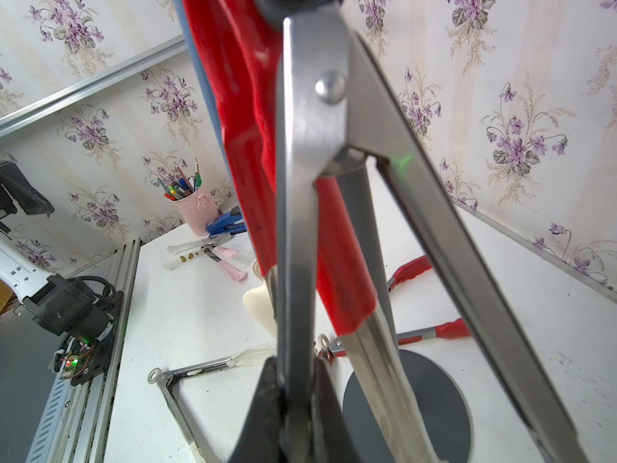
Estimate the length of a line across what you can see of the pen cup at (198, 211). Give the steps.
Real size ≈ 8.9 cm
Opposite edges: (184, 221), (214, 202)
Size in the image = √((214 - 184)² + (221 - 202)²) = 36 px
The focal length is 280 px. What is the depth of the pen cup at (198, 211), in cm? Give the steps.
Depth = focal length · real size / size in the image = 280 · 8.9 / 36 = 69.2 cm
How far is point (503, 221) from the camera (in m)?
0.505
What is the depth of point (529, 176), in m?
0.435
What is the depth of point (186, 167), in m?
0.810
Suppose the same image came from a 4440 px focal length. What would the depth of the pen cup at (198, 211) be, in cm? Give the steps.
Depth = focal length · real size / size in the image = 4440 · 8.9 / 36 = 1097.7 cm
